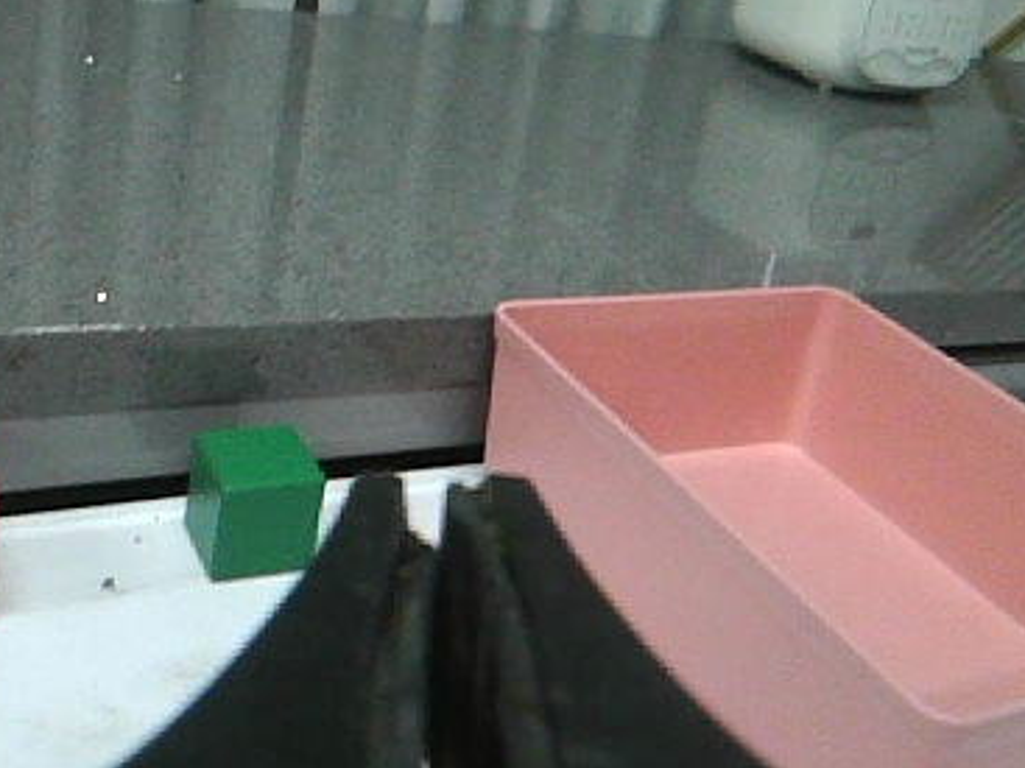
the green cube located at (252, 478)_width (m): 0.063
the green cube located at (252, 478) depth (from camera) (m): 0.605
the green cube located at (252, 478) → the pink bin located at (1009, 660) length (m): 0.373
